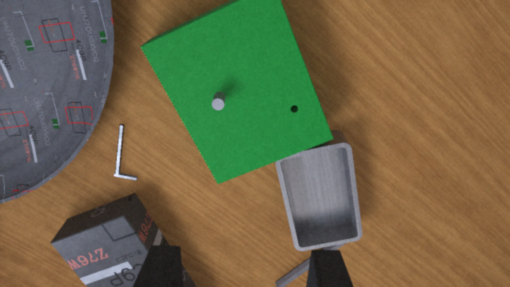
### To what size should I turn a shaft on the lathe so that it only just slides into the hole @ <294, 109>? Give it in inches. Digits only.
0.2

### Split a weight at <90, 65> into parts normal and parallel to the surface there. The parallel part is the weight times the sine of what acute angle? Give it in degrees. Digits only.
24

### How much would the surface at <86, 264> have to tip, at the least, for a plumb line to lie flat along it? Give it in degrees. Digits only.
90

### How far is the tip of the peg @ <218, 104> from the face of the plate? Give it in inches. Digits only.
0.5

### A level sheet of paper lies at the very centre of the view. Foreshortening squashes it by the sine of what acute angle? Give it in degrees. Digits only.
65

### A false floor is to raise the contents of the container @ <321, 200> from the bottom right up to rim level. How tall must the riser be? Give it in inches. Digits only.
0.7

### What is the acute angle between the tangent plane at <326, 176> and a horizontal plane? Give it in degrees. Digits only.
0

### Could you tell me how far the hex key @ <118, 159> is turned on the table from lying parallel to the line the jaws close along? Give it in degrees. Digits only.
79

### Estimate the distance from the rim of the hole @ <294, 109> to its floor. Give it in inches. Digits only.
0.4

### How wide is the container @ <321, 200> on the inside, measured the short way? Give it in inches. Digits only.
1.7

